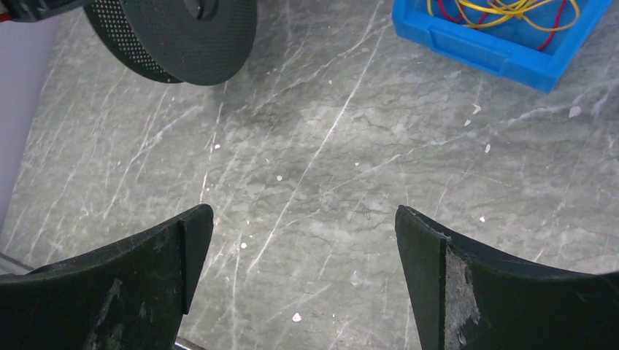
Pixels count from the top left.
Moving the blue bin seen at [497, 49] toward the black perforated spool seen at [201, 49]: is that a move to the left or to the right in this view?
Left.
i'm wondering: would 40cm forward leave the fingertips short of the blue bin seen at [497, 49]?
No.
